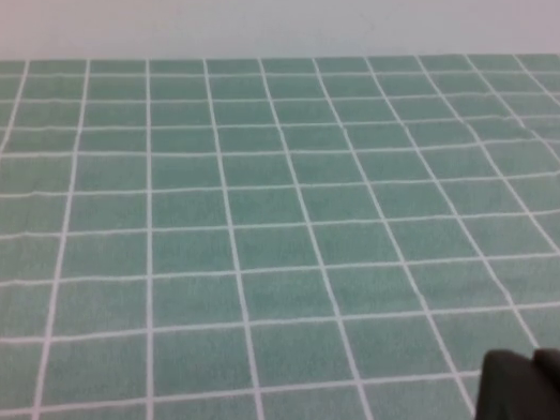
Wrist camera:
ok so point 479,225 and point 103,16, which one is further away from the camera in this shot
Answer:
Point 103,16
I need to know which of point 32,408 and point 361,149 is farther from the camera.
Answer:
Point 361,149
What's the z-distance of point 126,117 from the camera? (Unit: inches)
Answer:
16.7 in
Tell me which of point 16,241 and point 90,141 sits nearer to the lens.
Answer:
Point 16,241
